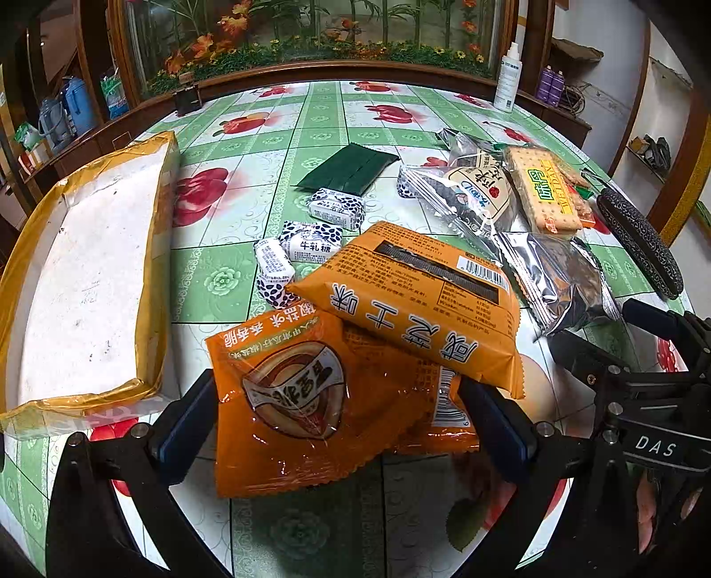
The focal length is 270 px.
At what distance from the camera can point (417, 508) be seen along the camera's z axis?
0.260 feet

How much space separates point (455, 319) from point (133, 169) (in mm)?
356

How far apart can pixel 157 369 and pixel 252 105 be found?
46.0cm

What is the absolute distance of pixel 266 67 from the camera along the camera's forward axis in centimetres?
83.9

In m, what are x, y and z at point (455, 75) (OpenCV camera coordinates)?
(0.507, -0.968, 0.864)

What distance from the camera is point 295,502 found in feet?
0.27

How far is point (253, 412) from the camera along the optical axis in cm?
8.0

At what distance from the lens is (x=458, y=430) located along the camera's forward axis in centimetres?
8.7

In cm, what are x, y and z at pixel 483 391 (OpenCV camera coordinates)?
(5.0, 3.6, 8.4)

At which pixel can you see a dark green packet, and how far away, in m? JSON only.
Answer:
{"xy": [351, 171], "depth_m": 0.199}

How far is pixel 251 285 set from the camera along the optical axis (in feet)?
0.47

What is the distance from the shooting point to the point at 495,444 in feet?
0.23

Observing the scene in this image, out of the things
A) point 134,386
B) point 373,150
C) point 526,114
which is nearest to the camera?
point 134,386

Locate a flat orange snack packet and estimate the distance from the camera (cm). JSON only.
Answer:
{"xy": [311, 400], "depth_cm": 8.4}

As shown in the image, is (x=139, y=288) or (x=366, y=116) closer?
(x=139, y=288)

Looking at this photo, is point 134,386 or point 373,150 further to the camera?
point 373,150

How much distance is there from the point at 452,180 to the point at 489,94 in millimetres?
1350

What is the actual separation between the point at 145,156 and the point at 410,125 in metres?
0.33

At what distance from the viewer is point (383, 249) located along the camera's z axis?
4.72 inches
